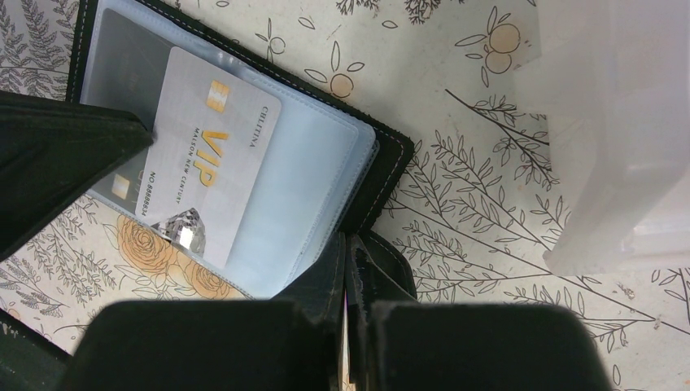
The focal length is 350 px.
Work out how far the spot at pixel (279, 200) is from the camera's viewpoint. 0.148 meters
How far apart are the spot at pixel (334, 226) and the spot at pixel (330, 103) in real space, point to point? 0.049 meters
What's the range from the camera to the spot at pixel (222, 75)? 0.142 meters
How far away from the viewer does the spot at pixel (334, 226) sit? 0.145 meters
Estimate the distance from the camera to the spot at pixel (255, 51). 0.145 meters
